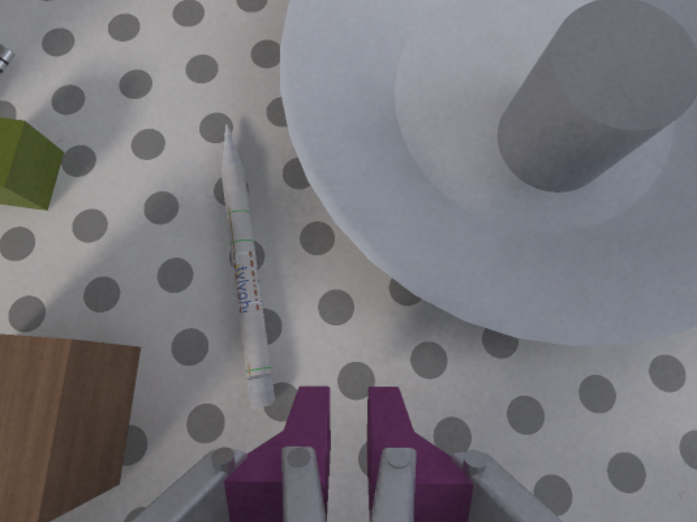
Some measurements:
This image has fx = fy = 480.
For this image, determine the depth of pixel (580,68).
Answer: Approx. 12.4 cm.
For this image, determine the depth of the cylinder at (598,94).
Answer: Approx. 12.2 cm.
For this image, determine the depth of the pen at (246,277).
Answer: Approx. 14.9 cm.
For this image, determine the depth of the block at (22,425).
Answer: Approx. 10.7 cm.
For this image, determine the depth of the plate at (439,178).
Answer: Approx. 16.2 cm.
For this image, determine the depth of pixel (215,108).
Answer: Approx. 17.0 cm.
